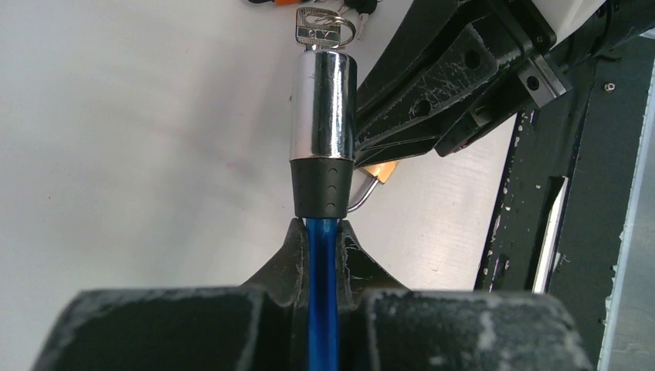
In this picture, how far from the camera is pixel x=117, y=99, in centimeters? Its depth is about 32.8 cm.
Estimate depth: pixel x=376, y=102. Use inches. Roughly 6.7 in from the viewpoint.
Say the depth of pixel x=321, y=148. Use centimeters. Roughly 11.3 cm.
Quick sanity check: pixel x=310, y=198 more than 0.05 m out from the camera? yes
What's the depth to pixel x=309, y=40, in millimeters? 117 mm, roughly.
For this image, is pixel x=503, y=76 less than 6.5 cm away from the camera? no
